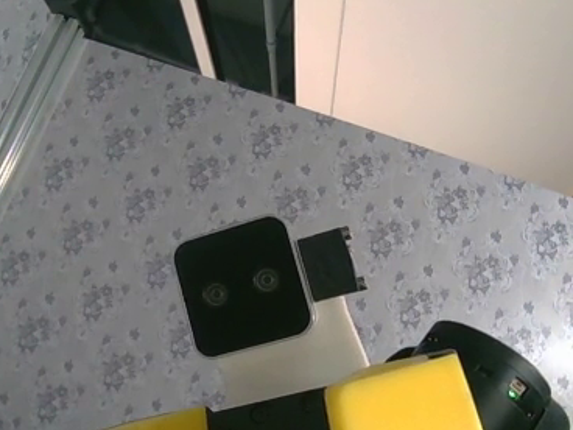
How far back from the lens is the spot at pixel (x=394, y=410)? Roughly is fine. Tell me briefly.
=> Around 114 mm.
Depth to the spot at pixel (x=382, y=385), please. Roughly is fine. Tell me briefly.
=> 116 mm from the camera.
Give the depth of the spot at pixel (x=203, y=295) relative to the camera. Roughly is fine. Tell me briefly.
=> About 204 mm from the camera.
